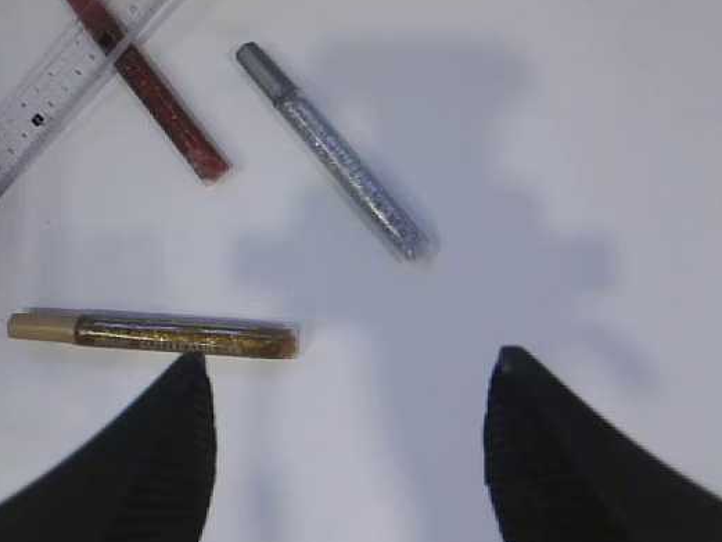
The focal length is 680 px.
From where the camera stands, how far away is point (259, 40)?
32.3 cm

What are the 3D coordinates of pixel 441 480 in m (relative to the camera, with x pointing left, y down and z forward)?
(-0.034, 0.088, 0.297)

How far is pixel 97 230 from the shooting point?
0.320 meters

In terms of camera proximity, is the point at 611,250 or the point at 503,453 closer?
the point at 503,453

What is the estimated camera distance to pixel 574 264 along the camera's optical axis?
0.301 m

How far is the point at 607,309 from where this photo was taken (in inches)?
11.72

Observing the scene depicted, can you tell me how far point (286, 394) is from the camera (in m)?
0.305

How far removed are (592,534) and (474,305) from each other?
0.748ft

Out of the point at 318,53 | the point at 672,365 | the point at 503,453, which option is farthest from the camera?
the point at 318,53

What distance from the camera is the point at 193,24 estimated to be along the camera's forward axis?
1.073 feet

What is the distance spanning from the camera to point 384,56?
317 mm

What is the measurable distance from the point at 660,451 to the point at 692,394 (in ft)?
0.089

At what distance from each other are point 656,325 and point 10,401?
0.946ft

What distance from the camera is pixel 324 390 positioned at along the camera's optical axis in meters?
0.304

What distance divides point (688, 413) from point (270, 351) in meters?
0.177

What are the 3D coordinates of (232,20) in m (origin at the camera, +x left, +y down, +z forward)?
(0.063, -0.123, 0.326)

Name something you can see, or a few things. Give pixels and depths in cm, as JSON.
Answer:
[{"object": "gold glue pen", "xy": [155, 334], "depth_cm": 30.1}]

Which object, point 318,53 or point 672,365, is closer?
point 672,365
